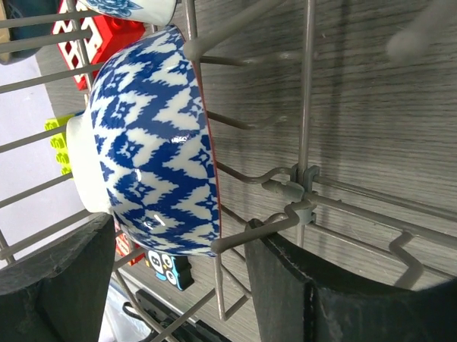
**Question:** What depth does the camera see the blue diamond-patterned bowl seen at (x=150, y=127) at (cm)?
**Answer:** 11.6 cm

